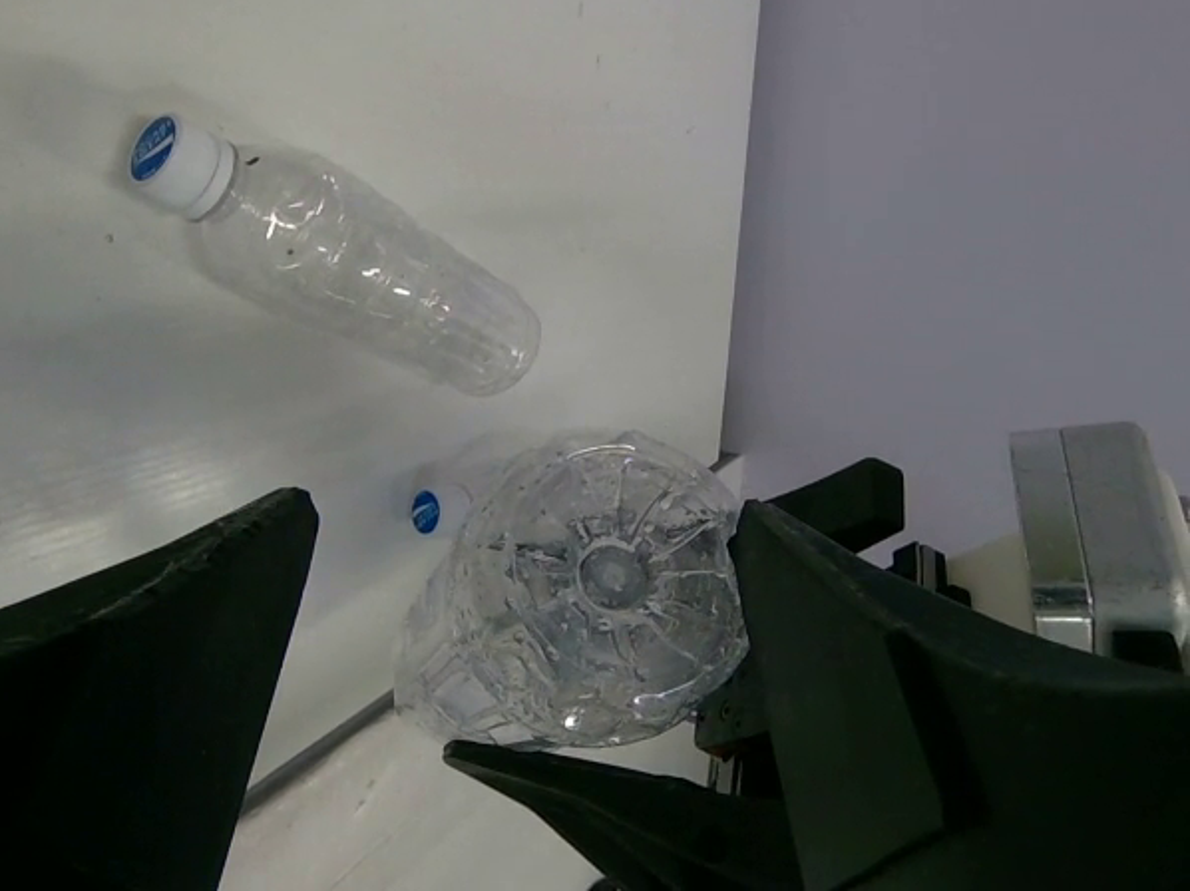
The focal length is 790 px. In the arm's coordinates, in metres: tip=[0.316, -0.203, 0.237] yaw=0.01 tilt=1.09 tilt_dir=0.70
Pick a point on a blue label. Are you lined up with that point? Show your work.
Blue label: at (158, 140)
Spot straight below the gripper: (14, 366)
Offset right in the image: about 0.043 m
Offset up in the image: about 0.075 m
Image right, in the arm's axes = (cos(yaw), sin(yaw)) = (cos(0.01), sin(0.01)) = (1.000, 0.010)
Image up, in the arm's axes = (-sin(yaw), cos(yaw)) = (-0.010, 1.000)
Move = offset right * image right + offset up * image up = 0.043 * (1.000, 0.010) + 0.075 * (-0.010, 1.000) = (0.042, 0.075) m
New position = tip + move = (0.316, -0.203) + (0.042, 0.075) = (0.358, -0.128) m
Length of the move = sqrt(0.042^2 + 0.075^2) = 0.086 m
Lined up (within 0.02 m)? 0.086 >= 0.02, so no
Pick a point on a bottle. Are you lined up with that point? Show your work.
Bottle: at (299, 235)
Spot straight below the gripper: (14, 366)
Offset right in the image: about 0.120 m
Offset up in the image: about 0.040 m
Image right, in the arm's axes = (cos(yaw), sin(yaw)) = (cos(0.01), sin(0.01)) = (1.000, 0.010)
Image up, in the arm's axes = (-sin(yaw), cos(yaw)) = (-0.010, 1.000)
Move = offset right * image right + offset up * image up = 0.120 * (1.000, 0.010) + 0.040 * (-0.010, 1.000) = (0.120, 0.041) m
New position = tip + move = (0.316, -0.203) + (0.120, 0.041) = (0.436, -0.162) m
Length of the move = sqrt(0.120^2 + 0.041^2) = 0.127 m
Lined up (within 0.02 m)? 0.127 >= 0.02, so no
